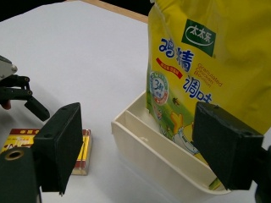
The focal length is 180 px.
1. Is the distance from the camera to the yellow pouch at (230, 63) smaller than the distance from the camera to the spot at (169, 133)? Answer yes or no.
yes
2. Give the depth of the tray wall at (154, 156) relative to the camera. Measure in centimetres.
17.8 centimetres
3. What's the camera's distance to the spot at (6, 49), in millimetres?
429 millimetres
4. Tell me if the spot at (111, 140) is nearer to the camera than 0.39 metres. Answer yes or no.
yes
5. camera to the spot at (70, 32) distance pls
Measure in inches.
19.2 inches
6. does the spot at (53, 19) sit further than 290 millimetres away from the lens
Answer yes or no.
yes
